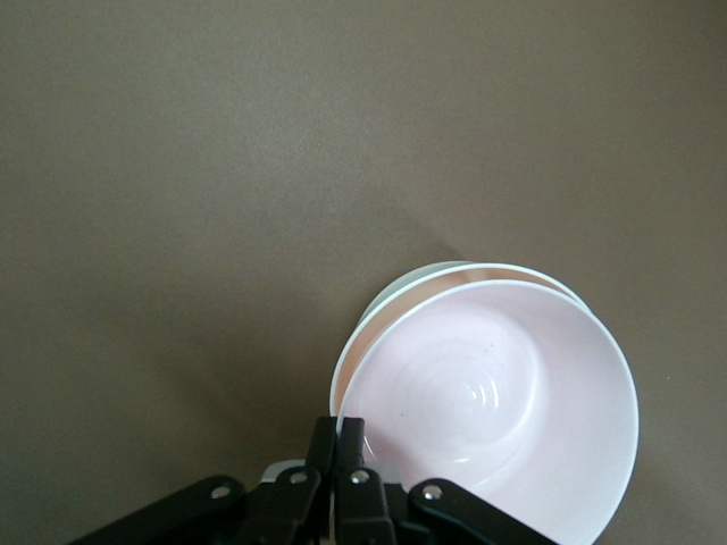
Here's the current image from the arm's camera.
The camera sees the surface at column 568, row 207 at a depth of 23.7 centimeters.
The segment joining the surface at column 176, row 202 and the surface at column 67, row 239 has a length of 5.1 centimeters.
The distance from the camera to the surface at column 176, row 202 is 20.6 centimeters.
